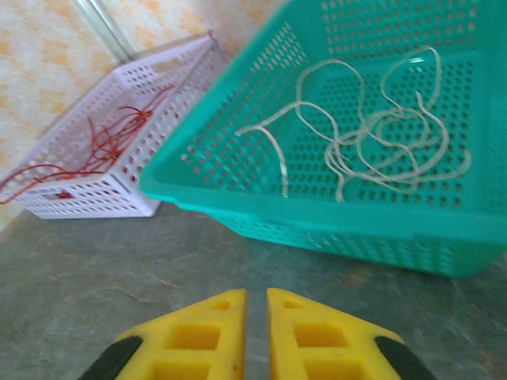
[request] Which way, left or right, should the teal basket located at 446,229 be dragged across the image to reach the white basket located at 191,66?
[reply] Left
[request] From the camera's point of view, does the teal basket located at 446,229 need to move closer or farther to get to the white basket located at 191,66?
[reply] Farther
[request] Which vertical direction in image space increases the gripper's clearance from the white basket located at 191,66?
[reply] Down
